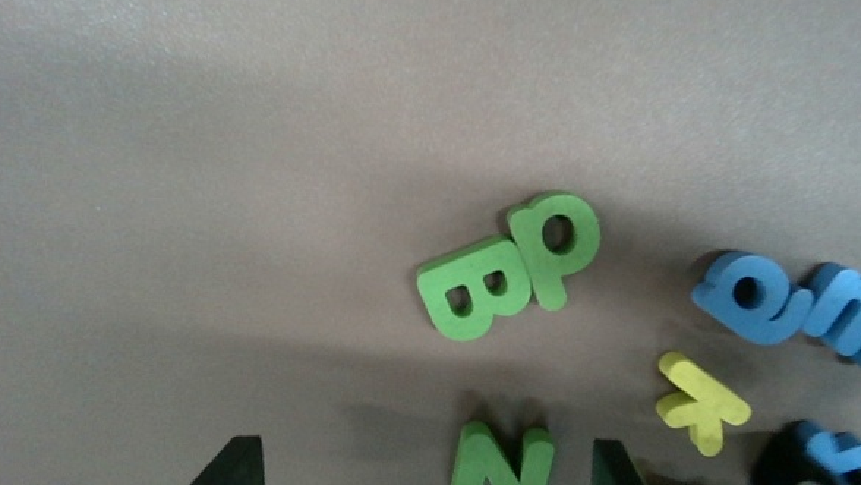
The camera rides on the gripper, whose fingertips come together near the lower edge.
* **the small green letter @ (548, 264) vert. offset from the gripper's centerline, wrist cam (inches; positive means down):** -2
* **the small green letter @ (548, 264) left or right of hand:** right
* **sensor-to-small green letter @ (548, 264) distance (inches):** 6
